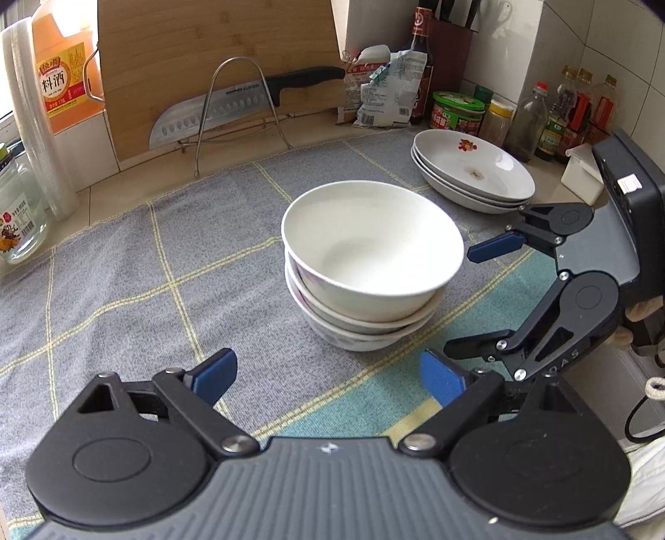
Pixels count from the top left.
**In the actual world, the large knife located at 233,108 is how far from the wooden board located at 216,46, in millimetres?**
97

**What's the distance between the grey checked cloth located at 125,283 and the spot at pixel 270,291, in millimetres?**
143

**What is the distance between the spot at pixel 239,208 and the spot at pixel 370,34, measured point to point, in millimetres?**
452

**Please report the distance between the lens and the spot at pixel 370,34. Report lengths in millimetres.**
455

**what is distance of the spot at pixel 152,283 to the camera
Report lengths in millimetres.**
253

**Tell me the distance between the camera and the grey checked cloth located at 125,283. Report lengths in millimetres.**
247

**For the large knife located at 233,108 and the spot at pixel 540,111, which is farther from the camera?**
spot at pixel 540,111

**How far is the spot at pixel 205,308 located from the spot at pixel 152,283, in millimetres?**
65

